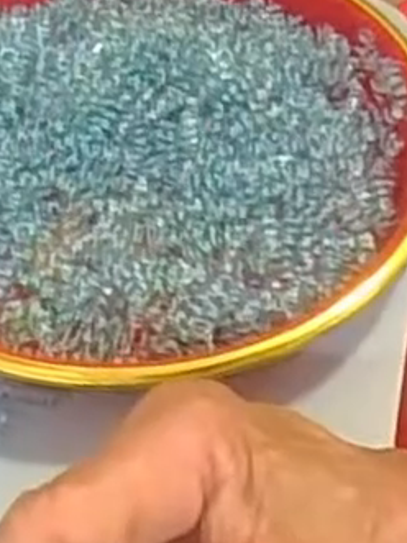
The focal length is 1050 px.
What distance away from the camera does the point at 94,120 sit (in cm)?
37.1

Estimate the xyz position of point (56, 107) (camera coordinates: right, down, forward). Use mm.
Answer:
(-53, -59, 372)

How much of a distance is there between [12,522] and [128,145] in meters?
0.170

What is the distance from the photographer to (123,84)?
14.84 inches

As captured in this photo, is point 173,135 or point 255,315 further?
point 173,135

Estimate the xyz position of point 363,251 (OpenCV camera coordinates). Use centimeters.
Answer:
(5.1, -0.7, 34.5)

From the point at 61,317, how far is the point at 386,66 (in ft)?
0.504

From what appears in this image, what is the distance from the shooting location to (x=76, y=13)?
40.7 centimetres

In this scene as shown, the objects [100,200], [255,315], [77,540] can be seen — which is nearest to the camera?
[77,540]

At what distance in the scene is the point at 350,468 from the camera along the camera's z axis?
24.8cm

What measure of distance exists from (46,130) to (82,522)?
17.7 cm

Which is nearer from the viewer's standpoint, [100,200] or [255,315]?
[255,315]

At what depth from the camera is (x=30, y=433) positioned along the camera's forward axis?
321 mm

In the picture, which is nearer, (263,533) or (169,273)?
(263,533)

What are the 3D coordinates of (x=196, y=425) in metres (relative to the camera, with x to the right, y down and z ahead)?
(-0.002, 0.034, 0.243)

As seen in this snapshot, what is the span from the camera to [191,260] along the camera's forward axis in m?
0.343

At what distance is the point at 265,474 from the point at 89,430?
94 mm

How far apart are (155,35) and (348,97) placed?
0.248 ft

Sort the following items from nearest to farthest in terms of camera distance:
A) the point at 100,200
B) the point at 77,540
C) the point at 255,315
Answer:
the point at 77,540
the point at 255,315
the point at 100,200

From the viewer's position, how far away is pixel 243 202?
13.96 inches

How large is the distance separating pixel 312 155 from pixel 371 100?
1.60 inches

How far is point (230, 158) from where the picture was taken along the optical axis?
14.18 inches

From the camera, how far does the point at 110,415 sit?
0.323 meters
